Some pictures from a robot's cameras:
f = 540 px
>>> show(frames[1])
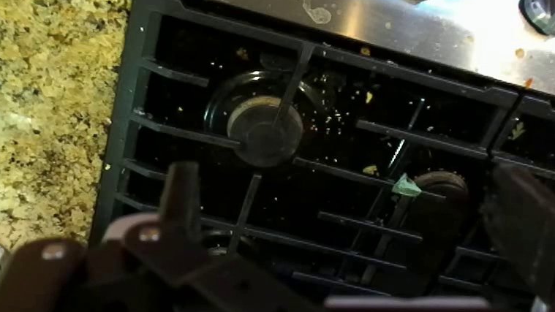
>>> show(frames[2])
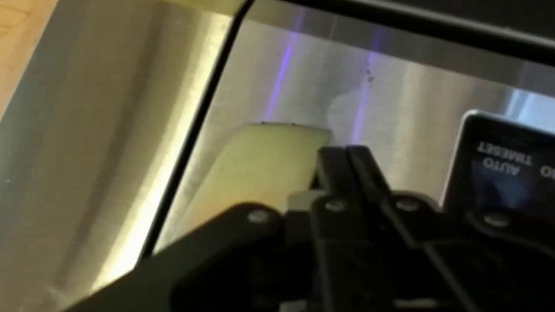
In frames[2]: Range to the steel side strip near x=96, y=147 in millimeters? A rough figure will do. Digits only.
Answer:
190
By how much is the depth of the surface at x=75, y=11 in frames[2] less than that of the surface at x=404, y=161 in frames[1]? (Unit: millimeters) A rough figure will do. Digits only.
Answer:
366
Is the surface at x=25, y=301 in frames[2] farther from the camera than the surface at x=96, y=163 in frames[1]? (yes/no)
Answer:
no
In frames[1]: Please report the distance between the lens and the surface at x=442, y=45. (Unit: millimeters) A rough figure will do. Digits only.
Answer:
506
